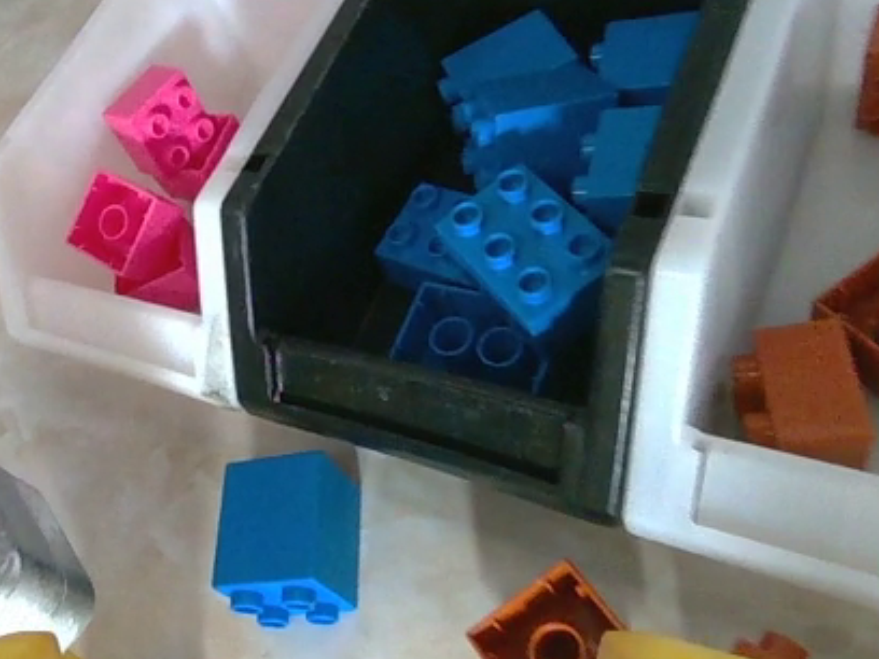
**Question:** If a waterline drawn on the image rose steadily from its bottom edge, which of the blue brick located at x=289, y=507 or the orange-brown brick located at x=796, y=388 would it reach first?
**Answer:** the blue brick

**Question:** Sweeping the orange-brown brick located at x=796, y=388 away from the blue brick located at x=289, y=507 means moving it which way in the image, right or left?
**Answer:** right

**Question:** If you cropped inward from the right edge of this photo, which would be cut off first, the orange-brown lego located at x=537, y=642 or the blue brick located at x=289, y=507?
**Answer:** the orange-brown lego

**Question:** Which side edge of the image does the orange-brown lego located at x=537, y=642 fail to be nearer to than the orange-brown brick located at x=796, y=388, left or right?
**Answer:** right

